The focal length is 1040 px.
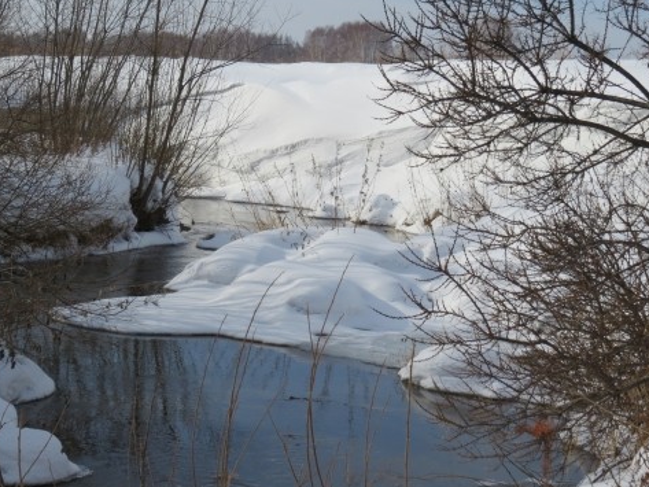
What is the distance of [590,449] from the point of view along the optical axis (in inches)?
242

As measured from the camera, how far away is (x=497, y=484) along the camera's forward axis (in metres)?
7.08

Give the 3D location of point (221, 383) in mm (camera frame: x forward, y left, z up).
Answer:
(9487, 940, -1278)

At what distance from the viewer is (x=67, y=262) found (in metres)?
10.5

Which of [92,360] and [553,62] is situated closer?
[553,62]

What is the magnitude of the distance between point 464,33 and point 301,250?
10.5 meters

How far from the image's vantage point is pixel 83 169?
1734 centimetres

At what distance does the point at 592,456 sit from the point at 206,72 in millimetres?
13351

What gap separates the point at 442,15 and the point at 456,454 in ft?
11.3

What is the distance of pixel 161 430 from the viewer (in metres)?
8.05

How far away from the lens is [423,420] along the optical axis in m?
8.61

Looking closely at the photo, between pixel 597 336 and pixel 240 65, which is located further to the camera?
pixel 240 65

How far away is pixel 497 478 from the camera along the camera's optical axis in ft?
23.7

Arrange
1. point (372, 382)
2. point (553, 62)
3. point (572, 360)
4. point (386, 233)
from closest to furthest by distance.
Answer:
point (572, 360)
point (553, 62)
point (372, 382)
point (386, 233)

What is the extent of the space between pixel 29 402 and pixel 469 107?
4712mm

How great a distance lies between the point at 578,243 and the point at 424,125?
112 centimetres

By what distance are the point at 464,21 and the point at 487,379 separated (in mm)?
2324

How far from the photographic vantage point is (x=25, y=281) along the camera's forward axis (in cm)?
943

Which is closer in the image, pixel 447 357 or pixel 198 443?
pixel 198 443

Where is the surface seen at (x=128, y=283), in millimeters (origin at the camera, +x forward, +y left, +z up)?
(14370, 2714, -550)

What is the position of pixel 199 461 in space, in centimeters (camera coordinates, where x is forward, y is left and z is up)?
(738, 89, -155)

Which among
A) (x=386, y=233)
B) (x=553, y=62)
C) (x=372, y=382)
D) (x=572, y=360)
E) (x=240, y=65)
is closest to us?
(x=572, y=360)

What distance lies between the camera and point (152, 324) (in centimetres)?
1169
